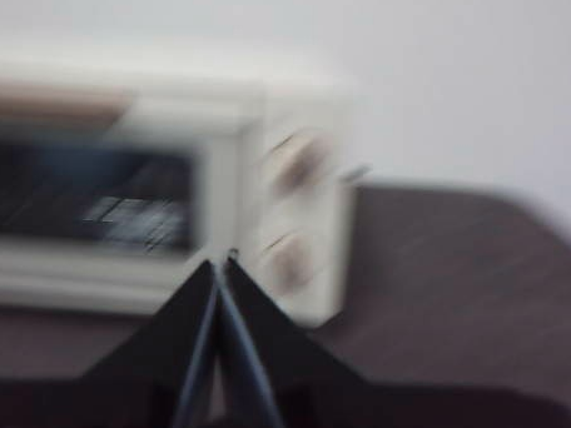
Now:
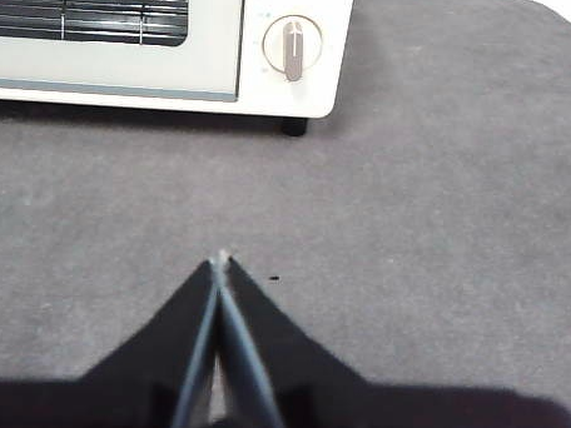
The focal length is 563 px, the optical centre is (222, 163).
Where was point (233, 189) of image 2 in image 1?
hidden
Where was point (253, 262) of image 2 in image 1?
out of view
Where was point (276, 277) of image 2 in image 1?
out of view
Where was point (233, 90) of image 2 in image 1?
hidden
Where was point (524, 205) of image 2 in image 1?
hidden
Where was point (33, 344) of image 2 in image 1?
out of view
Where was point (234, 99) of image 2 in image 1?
hidden
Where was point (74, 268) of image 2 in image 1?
out of view
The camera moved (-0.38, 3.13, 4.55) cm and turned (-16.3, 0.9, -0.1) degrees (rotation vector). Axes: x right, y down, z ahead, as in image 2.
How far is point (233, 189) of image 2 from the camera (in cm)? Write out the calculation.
Same point in image 1: hidden, so can't triangulate
Estimated depth ≈ 35.3 cm
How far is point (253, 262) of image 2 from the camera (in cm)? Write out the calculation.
Same point in image 1: out of view, so can't triangulate
Estimated depth ≈ 30.0 cm
